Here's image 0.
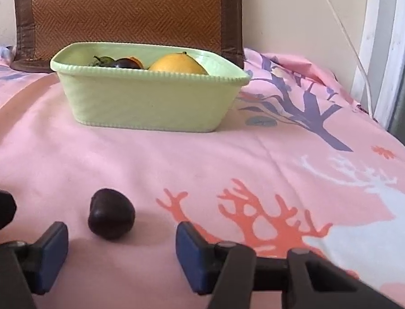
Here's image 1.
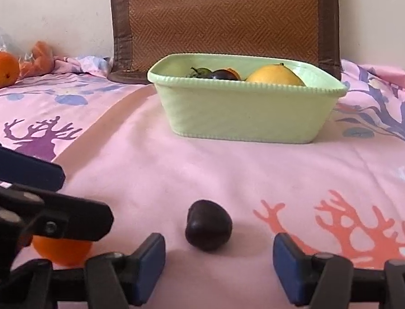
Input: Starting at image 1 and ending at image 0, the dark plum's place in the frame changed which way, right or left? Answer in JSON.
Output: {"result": "left"}
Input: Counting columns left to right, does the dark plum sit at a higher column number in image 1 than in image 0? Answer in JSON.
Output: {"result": "yes"}
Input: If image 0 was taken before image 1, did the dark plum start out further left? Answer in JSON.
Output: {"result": "yes"}
